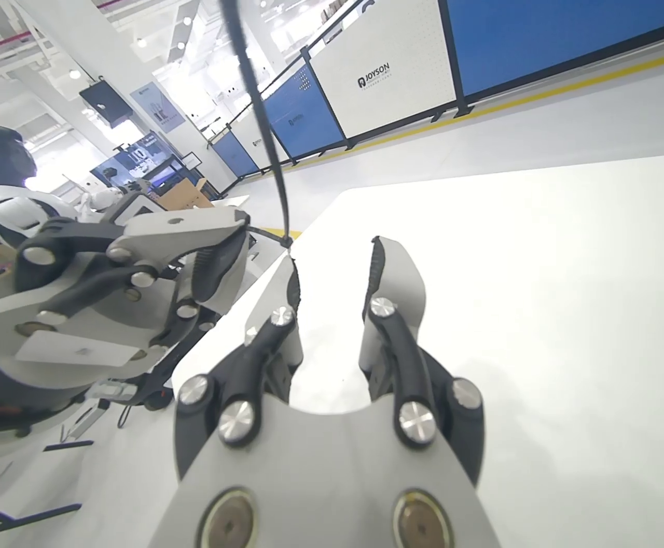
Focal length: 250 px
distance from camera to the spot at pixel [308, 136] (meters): 3.2
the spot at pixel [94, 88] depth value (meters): 3.7
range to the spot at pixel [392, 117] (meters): 2.5
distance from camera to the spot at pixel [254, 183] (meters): 4.2
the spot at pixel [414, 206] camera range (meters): 0.4
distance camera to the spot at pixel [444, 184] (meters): 0.4
